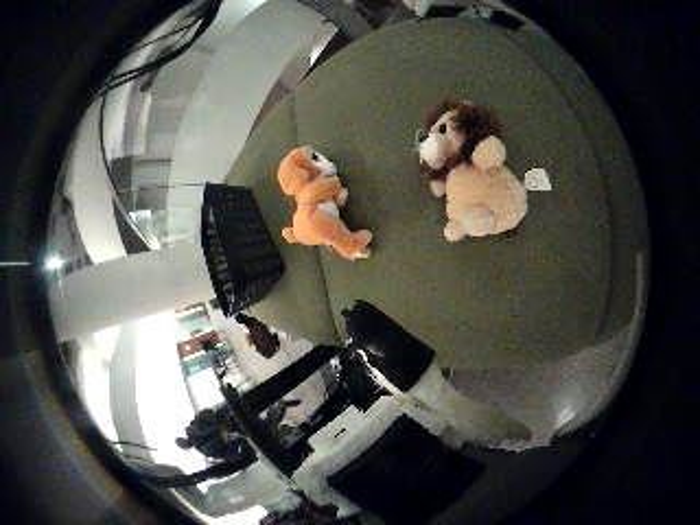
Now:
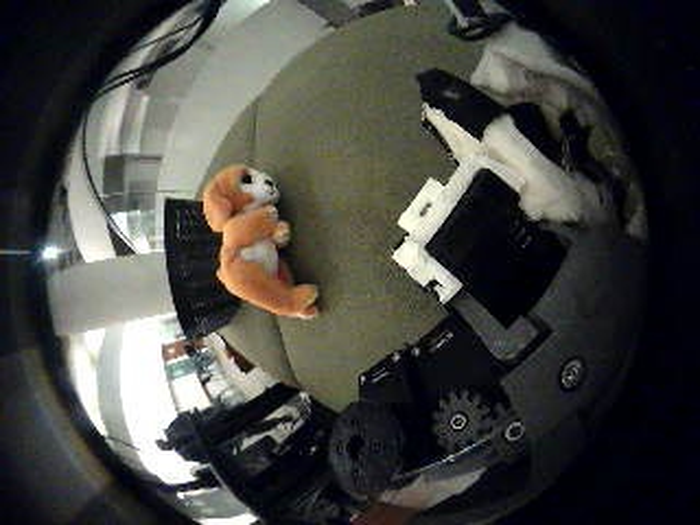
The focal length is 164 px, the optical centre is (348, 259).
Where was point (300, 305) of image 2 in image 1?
[359, 246]
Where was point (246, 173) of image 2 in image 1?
[313, 153]
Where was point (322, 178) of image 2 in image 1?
[369, 157]
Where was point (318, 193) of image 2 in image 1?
[367, 167]
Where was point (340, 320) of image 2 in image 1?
[386, 257]
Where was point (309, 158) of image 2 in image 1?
[357, 144]
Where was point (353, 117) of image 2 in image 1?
[389, 116]
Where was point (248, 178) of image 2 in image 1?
[314, 156]
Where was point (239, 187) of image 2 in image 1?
[311, 161]
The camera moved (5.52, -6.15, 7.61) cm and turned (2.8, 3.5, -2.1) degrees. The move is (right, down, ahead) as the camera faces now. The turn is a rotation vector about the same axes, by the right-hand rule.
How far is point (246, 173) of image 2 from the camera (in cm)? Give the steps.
Match in image 1: (313, 153)
Lens distortion: too large to triangulate
Depth by eye ≈ 15.6 cm
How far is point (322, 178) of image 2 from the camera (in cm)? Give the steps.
Match in image 1: (369, 157)
Lens distortion: too large to triangulate
Depth by eye ≈ 17.4 cm
